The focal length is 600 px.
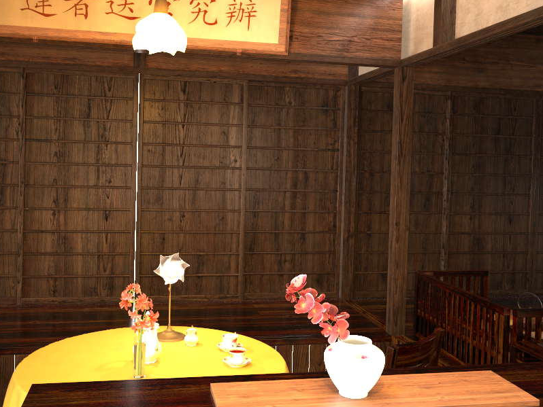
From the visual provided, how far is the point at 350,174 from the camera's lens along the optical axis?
18.4 ft

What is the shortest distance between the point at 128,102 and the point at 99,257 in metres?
1.36

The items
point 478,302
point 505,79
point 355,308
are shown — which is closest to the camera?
point 478,302

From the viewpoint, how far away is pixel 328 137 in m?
5.62

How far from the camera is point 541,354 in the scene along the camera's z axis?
10.2 feet

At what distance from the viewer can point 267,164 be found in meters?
5.52

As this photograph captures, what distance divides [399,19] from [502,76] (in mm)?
1985

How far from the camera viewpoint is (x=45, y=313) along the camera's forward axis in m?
4.86

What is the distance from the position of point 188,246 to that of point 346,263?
147 centimetres

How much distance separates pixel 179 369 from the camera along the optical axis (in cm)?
294

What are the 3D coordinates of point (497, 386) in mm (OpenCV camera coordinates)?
(742, 601, 2017)

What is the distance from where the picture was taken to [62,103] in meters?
5.06

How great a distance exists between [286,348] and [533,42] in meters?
3.93

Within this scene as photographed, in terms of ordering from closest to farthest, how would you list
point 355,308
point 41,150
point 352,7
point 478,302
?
point 478,302 < point 352,7 < point 41,150 < point 355,308

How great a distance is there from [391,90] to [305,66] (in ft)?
2.90

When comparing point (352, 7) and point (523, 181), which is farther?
point (523, 181)

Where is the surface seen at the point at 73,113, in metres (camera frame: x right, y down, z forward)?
(-1.69, -0.76, 5.08)

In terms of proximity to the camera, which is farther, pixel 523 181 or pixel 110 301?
pixel 523 181

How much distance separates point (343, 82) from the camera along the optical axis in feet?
18.2

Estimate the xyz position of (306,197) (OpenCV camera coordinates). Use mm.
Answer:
(325, -58, 5615)

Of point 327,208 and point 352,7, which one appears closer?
point 352,7

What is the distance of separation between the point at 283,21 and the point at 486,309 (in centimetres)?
230

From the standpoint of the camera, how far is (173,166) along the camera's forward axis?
17.3 ft
